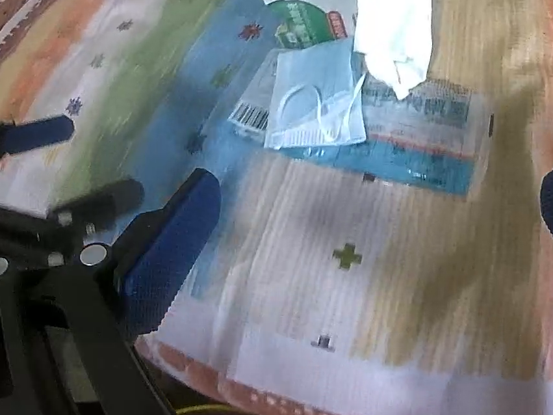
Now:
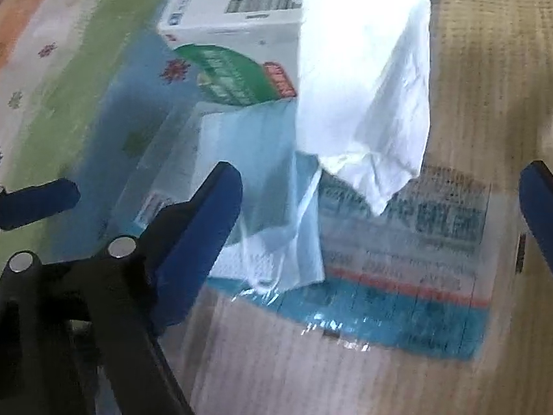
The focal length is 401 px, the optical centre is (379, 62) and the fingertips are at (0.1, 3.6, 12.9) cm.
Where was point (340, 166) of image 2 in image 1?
[379, 66]
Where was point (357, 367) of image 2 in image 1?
[385, 201]
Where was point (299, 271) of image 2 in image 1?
[350, 136]
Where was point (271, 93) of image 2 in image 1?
[329, 35]
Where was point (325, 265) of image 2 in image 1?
[366, 131]
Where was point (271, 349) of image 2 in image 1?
[326, 193]
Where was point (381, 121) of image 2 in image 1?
[407, 41]
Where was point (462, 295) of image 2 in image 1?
[455, 151]
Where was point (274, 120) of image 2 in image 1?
[333, 50]
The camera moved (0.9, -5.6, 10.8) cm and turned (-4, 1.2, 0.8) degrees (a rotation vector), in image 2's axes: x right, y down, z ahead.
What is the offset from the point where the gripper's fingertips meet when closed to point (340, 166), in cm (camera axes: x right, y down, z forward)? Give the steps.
In image 1: (379, 66)
Lens distortion: small
Without the rotation = (379, 66) rotated by (4, -1.2, -0.8) degrees = (370, 38)
Disparity in y = 38 - 166 = -128 px
Pixels from centre = 38 - 62 = -24 px
Depth = (focal length * move down - pixels from centre * move ahead) / disparity = (401 * (-5.6) - (-24) * 10.8) / (-128) = (-2245.6 - (-259.2)) / (-128) = -1986.4 / (-128) = 15.5 cm
Right of the camera = (x - centre x) * depth / focal length = (340 - 379) * 15.5 / 401 = -1.5 cm
Down from the camera = (y - centre y) * depth / focal length = (166 - 62) * 15.5 / 401 = 4.0 cm
From the fingertips = (right, down, depth) - fingertips = (-1.5, 4.0, 15.5) - (0.1, 3.6, 12.9) = (-1.6, 0.4, 2.6) cm
Between the fingers? no
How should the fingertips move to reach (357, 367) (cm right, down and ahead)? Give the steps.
In image 1: (385, 201)
Lens distortion: too large to triangulate
Estimated depth ~ 12.5 cm
Right of the camera ~ -0.9 cm
Down from the camera ~ 12.1 cm
From the fingertips = (right, down, depth) - fingertips = (-0.9, 12.1, 12.5) - (0.1, 3.6, 12.9) = (-1.0, 8.5, -0.4) cm
Between the fingers? no
